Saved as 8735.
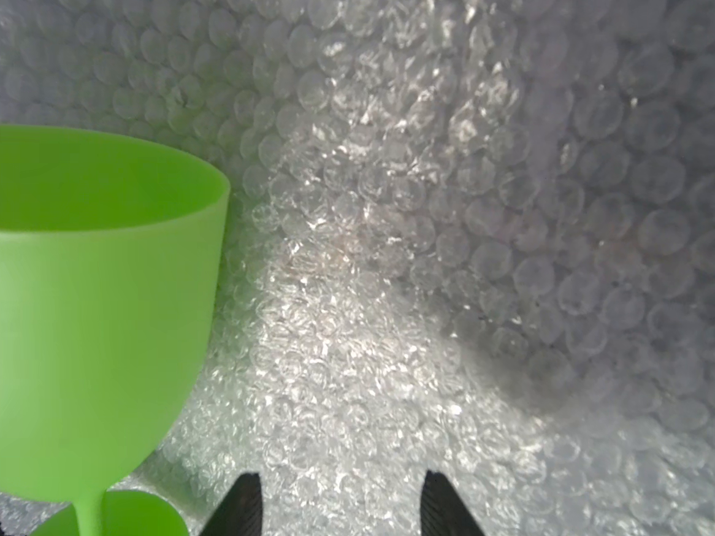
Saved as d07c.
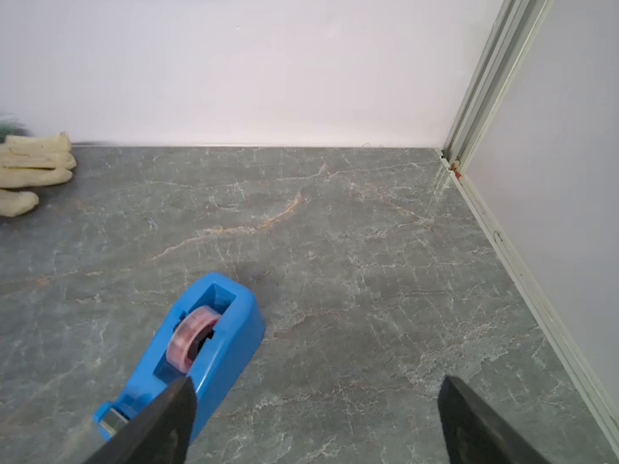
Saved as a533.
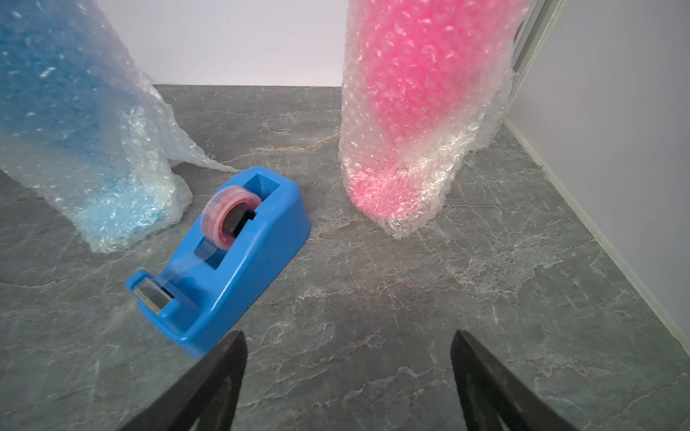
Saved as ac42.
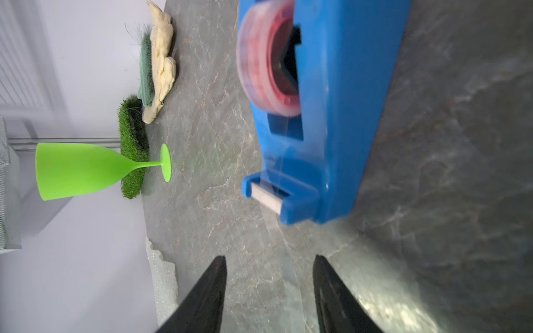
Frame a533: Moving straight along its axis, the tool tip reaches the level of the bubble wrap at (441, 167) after 4.2 inches.
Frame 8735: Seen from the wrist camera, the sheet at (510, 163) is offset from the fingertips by 1.7 inches right.
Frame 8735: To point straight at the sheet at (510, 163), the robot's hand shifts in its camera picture up.
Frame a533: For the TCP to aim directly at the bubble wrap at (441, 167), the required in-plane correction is 2.6 inches right and 1.4 inches up.
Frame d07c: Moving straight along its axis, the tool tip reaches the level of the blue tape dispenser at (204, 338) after 3.3 inches.
